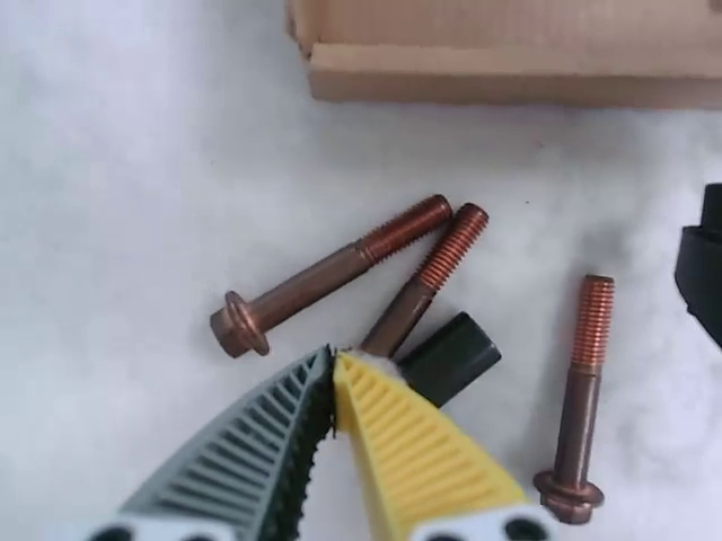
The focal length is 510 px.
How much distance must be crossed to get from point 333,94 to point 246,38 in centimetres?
3.4

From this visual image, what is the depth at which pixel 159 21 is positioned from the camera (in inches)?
5.83

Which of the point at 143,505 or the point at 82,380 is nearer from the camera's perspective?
the point at 143,505

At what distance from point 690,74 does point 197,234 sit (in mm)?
134

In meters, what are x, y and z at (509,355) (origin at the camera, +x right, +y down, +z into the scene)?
(0.048, 0.027, 0.164)

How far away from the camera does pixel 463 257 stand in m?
0.156

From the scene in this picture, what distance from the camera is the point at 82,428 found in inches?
6.07

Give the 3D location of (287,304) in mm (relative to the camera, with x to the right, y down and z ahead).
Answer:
(-22, 10, 150)

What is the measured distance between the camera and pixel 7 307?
5.91 inches

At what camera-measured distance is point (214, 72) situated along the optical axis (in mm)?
151

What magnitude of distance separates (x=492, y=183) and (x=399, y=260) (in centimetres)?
3.8

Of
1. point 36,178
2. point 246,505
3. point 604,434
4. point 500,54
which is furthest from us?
point 604,434

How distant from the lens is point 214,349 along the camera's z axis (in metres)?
0.156

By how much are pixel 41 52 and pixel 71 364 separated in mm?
91

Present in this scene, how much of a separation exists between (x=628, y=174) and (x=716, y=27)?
5.3 cm

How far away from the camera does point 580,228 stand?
0.535 feet

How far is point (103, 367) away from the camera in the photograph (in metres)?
0.154

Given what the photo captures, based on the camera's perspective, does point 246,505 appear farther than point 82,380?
No

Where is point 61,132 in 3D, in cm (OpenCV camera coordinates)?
(-8.7, -4.0, 14.8)

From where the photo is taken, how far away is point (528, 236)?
0.162 m

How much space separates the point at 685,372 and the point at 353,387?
0.122 meters

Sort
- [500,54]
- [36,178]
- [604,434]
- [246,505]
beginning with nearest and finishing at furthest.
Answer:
[246,505] → [500,54] → [36,178] → [604,434]

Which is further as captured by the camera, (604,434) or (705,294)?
(604,434)
